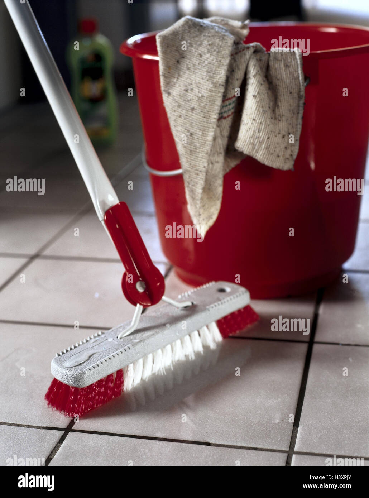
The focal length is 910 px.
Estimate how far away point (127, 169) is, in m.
1.592
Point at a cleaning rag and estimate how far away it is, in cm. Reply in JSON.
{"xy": [226, 105], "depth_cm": 93.3}
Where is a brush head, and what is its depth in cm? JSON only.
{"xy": [147, 347], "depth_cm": 90.2}
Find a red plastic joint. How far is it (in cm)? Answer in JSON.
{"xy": [134, 259], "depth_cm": 91.7}
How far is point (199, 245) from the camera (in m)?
1.064
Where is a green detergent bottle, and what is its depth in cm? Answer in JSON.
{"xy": [94, 82], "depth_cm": 180.8}
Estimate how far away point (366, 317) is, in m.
1.030
